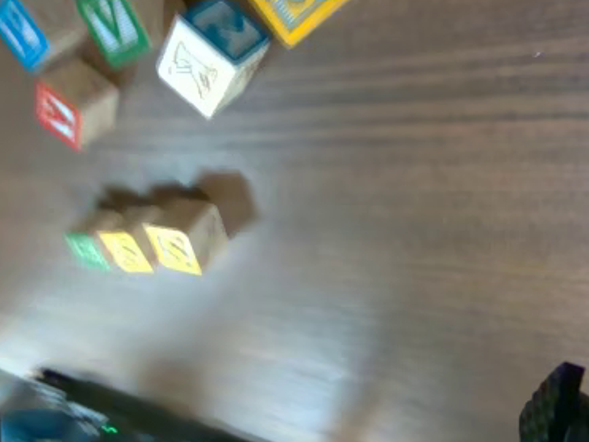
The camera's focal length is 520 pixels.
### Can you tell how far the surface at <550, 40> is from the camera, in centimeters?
17.7

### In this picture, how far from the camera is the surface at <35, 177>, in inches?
14.9

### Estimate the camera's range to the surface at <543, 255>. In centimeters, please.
22.4

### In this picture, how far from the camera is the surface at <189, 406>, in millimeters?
498

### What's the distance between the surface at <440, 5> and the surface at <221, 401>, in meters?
0.381

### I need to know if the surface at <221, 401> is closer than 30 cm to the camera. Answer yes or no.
No

